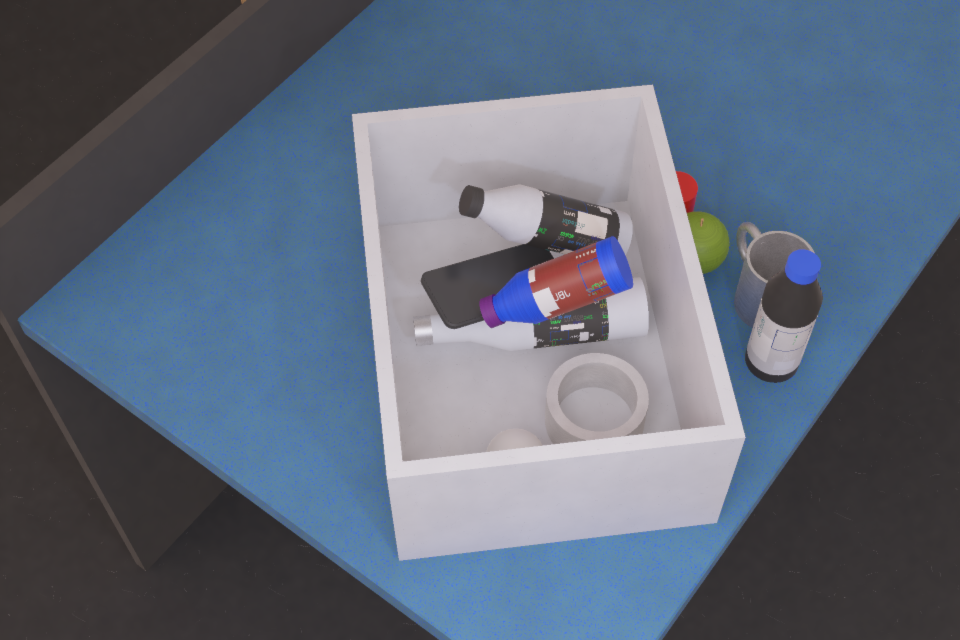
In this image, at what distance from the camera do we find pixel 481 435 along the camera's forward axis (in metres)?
1.312

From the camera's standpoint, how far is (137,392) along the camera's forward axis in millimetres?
1345

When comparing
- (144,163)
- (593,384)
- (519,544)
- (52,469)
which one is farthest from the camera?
(52,469)

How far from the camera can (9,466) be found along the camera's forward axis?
203.2 cm

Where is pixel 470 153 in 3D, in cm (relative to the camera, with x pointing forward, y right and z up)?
(136.9, -1.0, 17.0)

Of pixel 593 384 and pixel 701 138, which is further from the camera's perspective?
pixel 701 138

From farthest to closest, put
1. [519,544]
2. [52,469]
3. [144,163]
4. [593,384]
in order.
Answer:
[52,469]
[144,163]
[593,384]
[519,544]

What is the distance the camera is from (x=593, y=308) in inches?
52.12

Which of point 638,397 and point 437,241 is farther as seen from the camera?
point 437,241

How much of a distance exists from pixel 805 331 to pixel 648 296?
188 mm

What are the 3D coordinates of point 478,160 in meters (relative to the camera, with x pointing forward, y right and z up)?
(1.380, -0.002, 0.164)

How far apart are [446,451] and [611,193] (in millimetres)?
351

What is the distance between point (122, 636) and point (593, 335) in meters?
0.930

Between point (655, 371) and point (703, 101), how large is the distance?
0.374 meters

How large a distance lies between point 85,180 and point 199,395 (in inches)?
9.87

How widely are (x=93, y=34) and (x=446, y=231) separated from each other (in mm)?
1354

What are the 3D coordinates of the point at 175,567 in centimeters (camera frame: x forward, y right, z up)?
(194.0, -44.0, -35.8)

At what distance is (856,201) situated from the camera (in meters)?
1.470

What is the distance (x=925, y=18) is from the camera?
63.83 inches

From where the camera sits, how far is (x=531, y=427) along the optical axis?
131.6cm

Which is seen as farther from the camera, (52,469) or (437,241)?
(52,469)

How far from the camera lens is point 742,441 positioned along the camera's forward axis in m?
1.126

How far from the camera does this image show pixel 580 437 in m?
1.256
